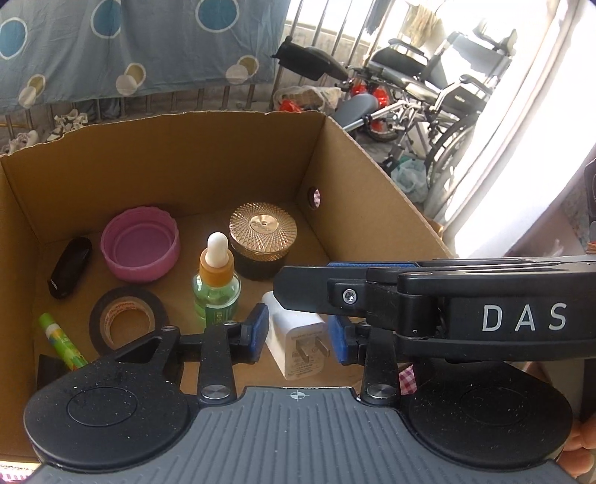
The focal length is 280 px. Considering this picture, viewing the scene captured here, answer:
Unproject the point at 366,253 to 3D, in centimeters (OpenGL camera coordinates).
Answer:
(5.5, -0.7, -23.2)

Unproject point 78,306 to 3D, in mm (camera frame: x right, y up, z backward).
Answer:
(-179, -49, -169)

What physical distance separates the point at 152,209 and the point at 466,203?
1.11m

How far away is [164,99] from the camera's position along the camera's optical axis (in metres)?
1.18

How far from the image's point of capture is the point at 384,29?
50.70 inches

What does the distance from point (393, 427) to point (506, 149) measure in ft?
3.60

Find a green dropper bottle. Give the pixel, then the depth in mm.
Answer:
(216, 287), 166 mm

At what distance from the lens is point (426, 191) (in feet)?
3.86

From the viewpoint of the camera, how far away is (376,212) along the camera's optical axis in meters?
0.22

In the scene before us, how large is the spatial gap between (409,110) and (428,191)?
16.30 inches

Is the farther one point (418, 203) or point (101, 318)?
point (418, 203)

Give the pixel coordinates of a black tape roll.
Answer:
(127, 320)

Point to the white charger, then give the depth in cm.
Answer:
(298, 337), 11.5 cm

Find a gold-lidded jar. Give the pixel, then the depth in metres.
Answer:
(263, 244), 0.215 metres

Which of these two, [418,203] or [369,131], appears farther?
[369,131]

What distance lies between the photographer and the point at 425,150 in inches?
44.40

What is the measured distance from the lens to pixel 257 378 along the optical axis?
181 mm

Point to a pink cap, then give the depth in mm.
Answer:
(140, 250), 211 mm

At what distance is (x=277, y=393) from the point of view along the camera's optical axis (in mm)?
63

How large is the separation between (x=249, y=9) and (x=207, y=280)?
1.37m

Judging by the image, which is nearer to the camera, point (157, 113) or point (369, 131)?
point (157, 113)

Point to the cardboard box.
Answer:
[209,175]

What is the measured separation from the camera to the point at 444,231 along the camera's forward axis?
1.09 m
